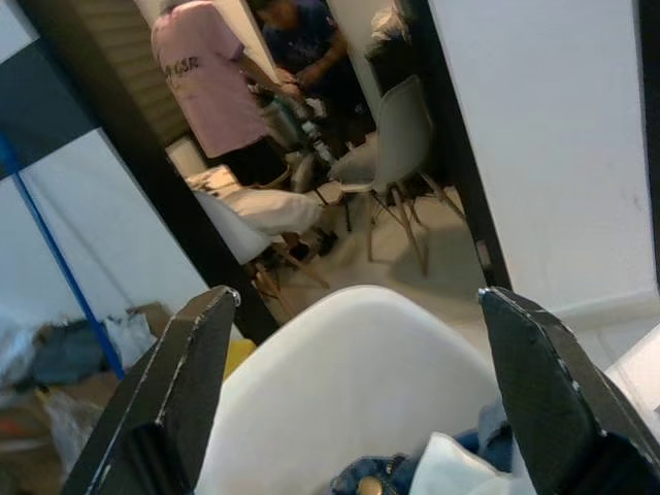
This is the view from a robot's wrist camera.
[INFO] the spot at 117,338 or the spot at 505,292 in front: The spot at 505,292.
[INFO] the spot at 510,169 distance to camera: 95.2 cm.
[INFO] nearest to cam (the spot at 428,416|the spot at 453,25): The spot at 428,416.
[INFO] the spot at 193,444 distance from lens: 7.8 cm.
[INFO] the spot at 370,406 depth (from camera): 42.5 cm.
